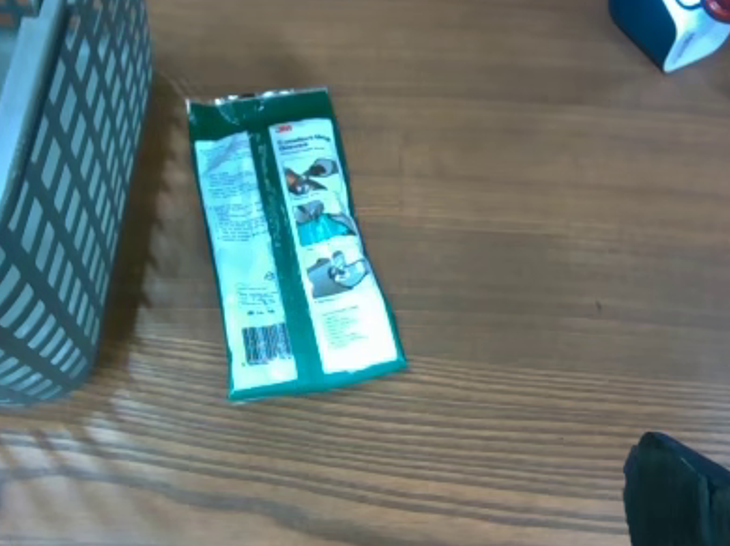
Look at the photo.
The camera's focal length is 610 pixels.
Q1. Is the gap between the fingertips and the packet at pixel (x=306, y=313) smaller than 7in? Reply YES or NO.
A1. NO

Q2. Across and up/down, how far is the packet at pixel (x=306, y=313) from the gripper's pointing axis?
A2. left: 0.1in, then down: 7.1in

